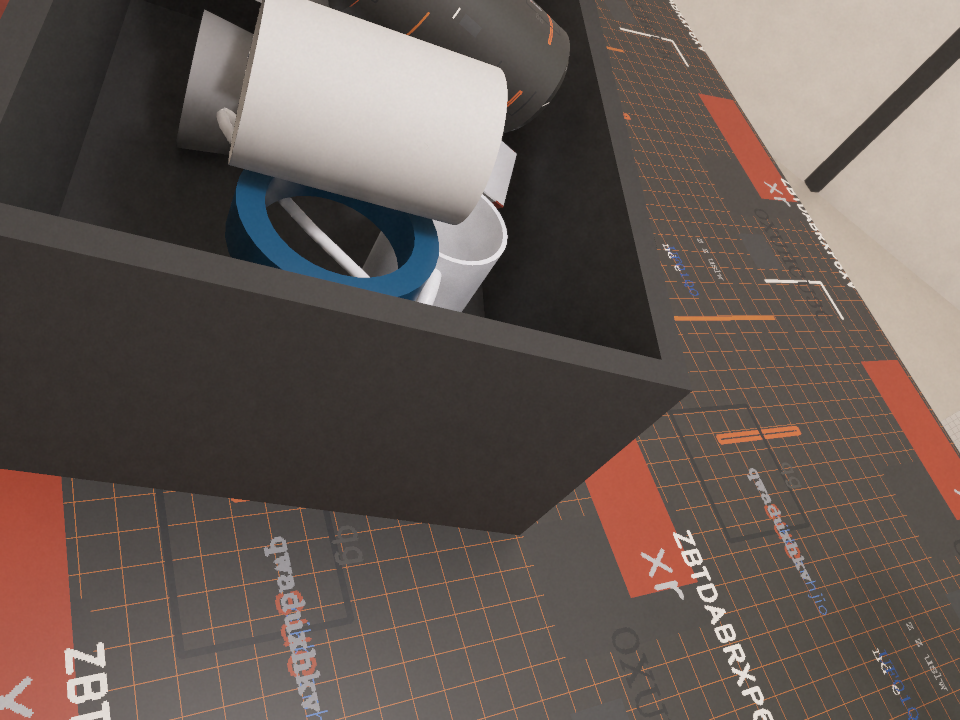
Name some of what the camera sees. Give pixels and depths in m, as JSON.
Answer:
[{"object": "mug", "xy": [367, 112], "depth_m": 0.346}]

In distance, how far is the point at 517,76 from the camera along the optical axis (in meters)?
0.441

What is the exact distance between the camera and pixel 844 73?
2121 mm

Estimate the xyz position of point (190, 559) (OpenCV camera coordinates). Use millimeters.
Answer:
(-142, 98, 395)

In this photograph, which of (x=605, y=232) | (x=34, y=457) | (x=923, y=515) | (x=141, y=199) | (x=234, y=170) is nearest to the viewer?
(x=34, y=457)

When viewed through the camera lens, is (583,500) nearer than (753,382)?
Yes

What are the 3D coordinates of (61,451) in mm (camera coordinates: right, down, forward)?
(-193, 42, 371)

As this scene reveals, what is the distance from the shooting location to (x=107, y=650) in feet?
1.177

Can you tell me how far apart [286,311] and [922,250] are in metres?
2.382

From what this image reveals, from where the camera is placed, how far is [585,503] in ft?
1.705

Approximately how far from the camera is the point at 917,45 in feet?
6.576

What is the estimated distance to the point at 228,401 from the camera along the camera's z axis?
345mm

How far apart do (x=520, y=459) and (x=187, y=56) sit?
400 millimetres

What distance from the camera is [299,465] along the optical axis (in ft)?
1.300

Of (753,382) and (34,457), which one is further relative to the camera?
(753,382)

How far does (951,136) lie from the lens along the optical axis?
207.4 cm

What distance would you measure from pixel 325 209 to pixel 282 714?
32.8 centimetres

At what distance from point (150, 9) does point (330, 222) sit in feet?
0.724
